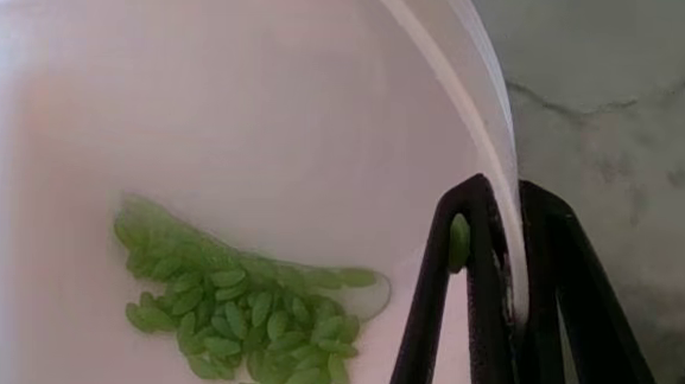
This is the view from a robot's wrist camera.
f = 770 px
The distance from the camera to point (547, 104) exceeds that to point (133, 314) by 19.7 centimetres.
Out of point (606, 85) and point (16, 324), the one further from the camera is point (606, 85).
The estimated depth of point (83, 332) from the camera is 20.8 centimetres.
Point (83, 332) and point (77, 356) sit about 0.6 centimetres from each other.
